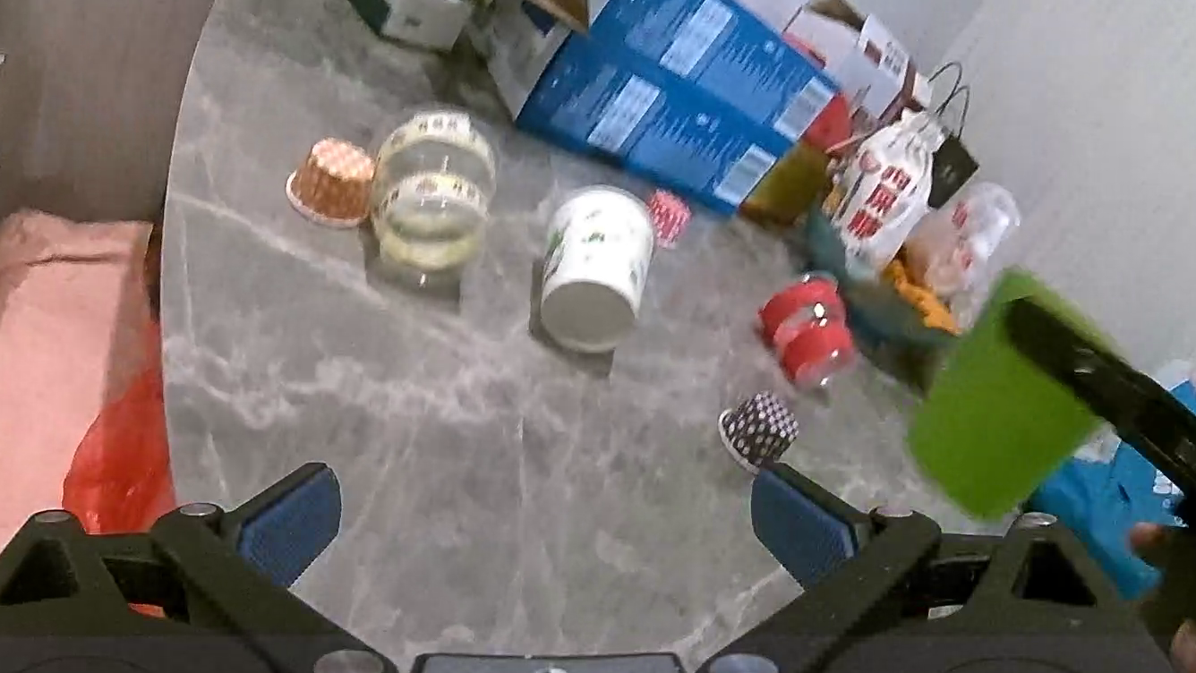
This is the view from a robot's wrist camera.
1. Jaw opening for the white paper cup in cm? A rough figure will do. Just the number.
6
